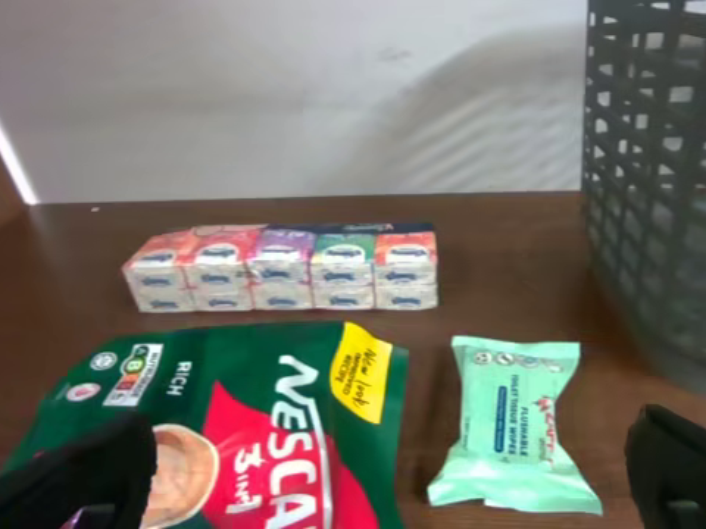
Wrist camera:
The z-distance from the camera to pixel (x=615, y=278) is 0.368 m.
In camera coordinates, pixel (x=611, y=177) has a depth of 0.339 m.
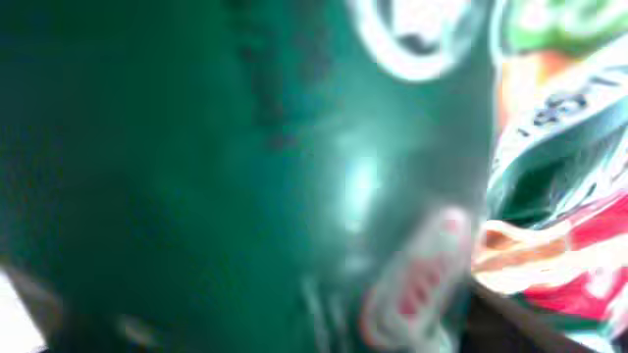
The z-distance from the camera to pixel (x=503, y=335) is 0.061 m.
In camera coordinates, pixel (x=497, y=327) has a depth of 0.064 m.
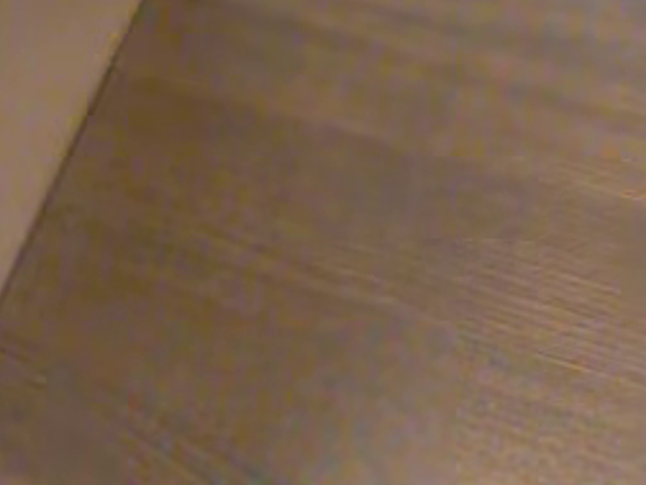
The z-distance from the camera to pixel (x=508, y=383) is 0.472 m.
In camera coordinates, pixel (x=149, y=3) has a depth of 0.650 m.
